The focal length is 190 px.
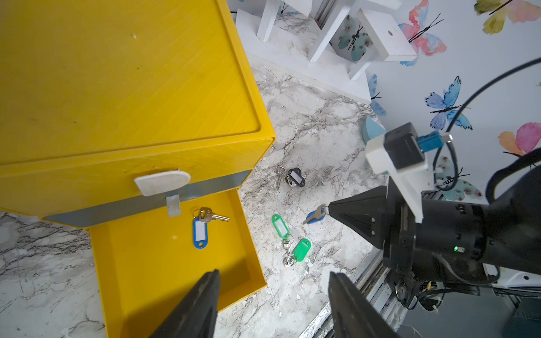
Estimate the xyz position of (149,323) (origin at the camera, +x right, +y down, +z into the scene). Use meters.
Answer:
(-0.170, 0.194, 0.259)

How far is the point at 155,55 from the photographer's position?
0.15 m

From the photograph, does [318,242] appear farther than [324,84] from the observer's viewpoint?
No

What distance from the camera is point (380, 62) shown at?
63.4 cm

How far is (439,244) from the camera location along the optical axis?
18.4 cm

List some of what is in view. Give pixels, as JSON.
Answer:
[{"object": "blue-tagged key", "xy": [315, 216]}]

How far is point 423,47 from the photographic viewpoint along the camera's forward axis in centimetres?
54.5

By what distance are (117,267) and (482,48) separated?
2.845 ft

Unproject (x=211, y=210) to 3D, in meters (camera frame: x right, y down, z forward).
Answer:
(-0.109, 0.063, 0.336)

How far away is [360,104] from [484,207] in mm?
516

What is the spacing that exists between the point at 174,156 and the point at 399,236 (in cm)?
21.8

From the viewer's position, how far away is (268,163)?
1.374 feet

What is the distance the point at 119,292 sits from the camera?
25.7 centimetres

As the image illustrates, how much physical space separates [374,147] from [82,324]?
15.50 inches

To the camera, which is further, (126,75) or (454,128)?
(454,128)

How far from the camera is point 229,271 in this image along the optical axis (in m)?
0.32

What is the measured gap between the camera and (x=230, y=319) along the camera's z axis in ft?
0.98

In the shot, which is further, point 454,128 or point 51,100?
point 454,128
